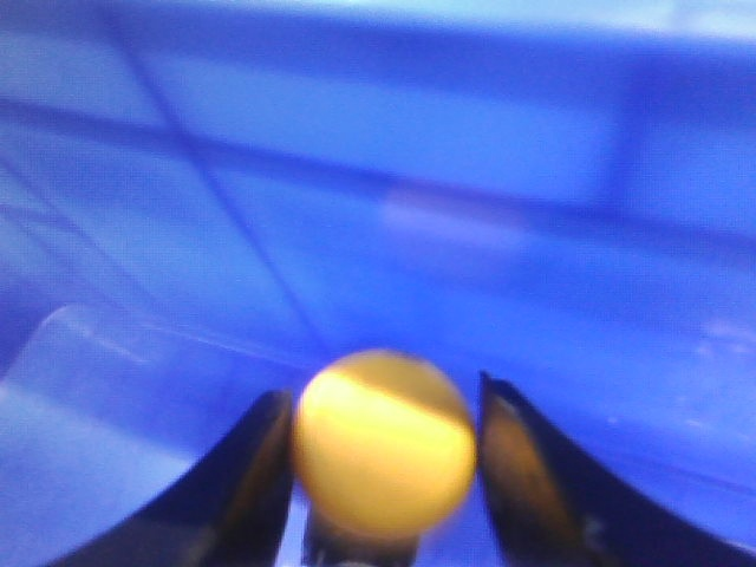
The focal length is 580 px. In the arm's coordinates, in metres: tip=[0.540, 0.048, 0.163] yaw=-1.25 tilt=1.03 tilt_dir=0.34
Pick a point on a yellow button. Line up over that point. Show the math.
Yellow button: pixel (384, 434)
Going straight down, the gripper lands at: (389, 429)
Gap right in the picture ≈ 0.000 m
Gap up in the picture ≈ -0.004 m
Picture right, in the arm's axes = (cos(yaw), sin(yaw)) = (cos(-1.25), sin(-1.25)) = (0.315, -0.949)
Picture up, in the arm's axes = (-sin(yaw), cos(yaw)) = (0.949, 0.315)
Move = gap right × picture right + gap up × picture up = 0.000 × (0.315, -0.949) + (-0.004) × (0.949, 0.315) = (-0.004, -0.001) m
New position = tip + move = (0.540, 0.048) + (-0.004, -0.001) = (0.536, 0.047) m
Length of the move = √((-0.004)² + (-0.001)²) = 0.004 m
Lined up to begin with (within 0.02 m)? 0.004 < 0.02, so yes
